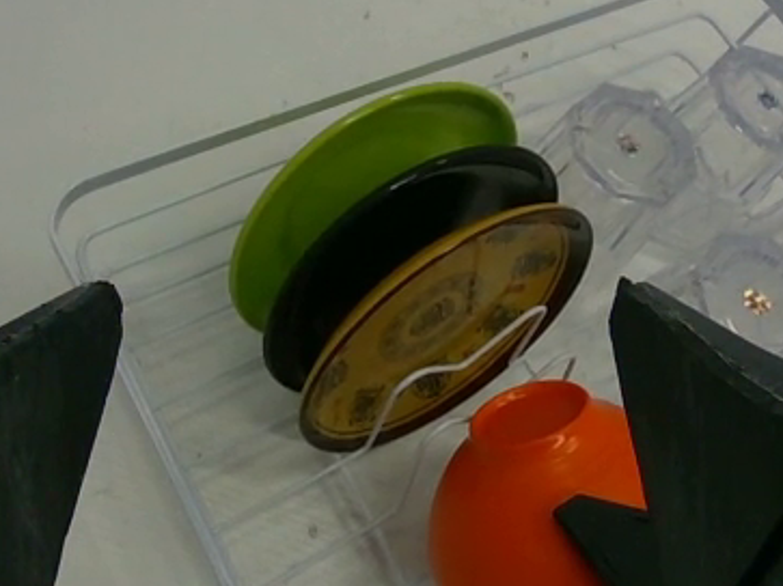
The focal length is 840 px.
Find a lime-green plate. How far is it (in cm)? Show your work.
Pixel: (417, 123)
Edges: (230, 275), (483, 88)
Apparent size = sqrt((483 - 230)^2 + (275 - 88)^2) = 315 px
Actual size: about 12.9 cm
Distance from the camera = focal length * actual size / apparent size = 840 * 12.9 / 315 = 34.4 cm
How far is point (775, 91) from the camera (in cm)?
44.0
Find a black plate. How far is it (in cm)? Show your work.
Pixel: (449, 192)
Edges: (264, 344), (527, 149)
Apparent size = sqrt((527 - 264)^2 + (344 - 149)^2) = 327 px
Actual size: about 12.9 cm
Distance from the camera = focal length * actual size / apparent size = 840 * 12.9 / 327 = 33.1 cm
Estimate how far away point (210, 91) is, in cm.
47.8
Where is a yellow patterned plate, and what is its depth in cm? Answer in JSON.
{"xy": [460, 294], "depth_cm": 34.7}
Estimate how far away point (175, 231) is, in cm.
43.3
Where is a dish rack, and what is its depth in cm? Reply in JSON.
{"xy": [311, 533], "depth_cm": 38.0}
